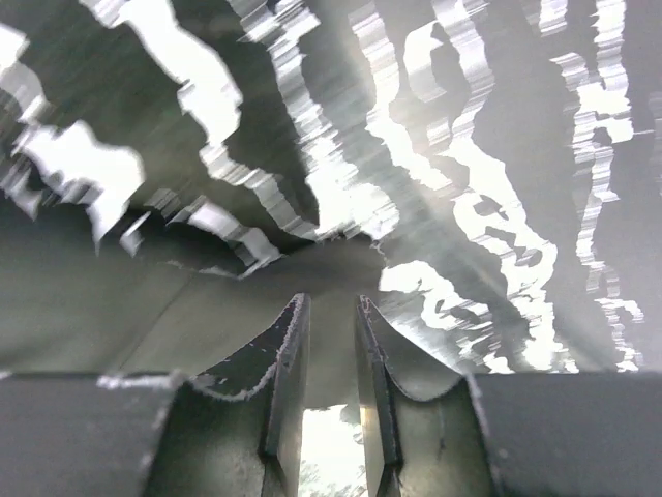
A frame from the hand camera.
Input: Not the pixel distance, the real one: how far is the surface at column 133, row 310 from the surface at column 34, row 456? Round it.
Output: 0.17 metres.
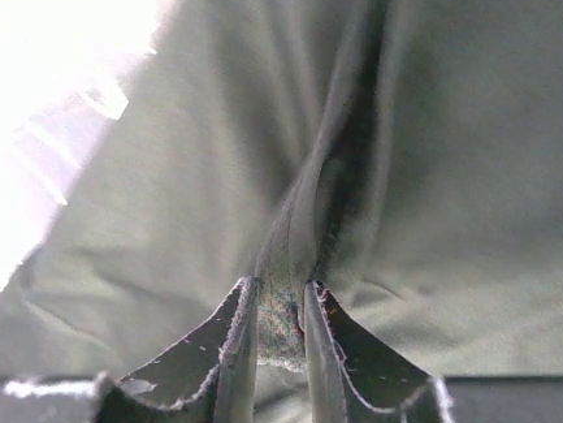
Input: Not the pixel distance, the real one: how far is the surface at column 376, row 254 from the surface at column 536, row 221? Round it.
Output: 0.05 metres.
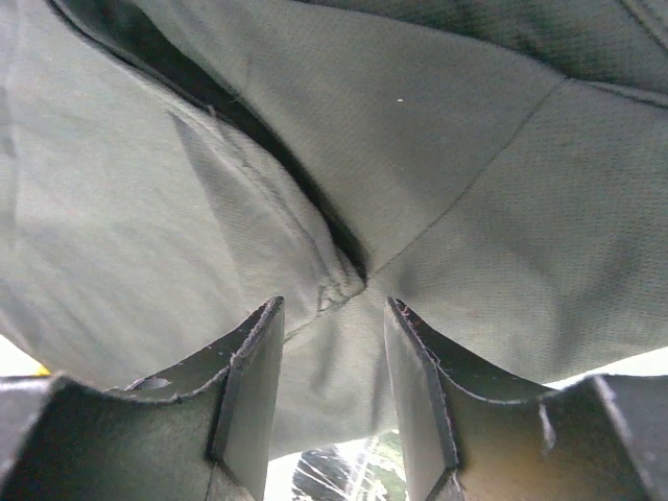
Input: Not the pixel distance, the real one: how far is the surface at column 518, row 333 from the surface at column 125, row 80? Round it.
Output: 0.18 metres.
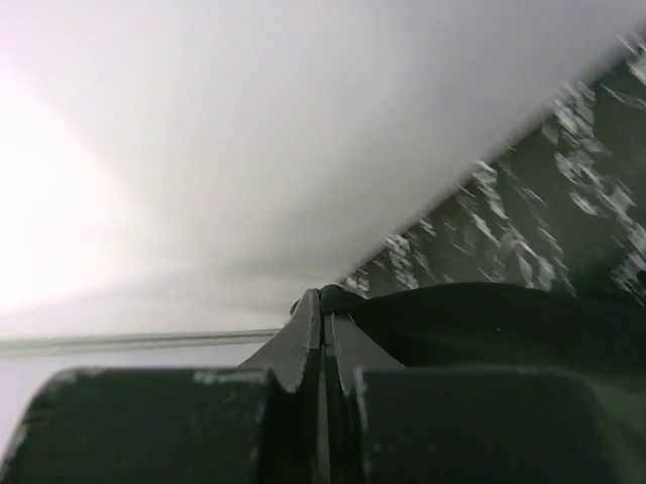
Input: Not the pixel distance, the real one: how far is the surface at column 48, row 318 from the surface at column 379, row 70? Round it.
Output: 0.76 metres.
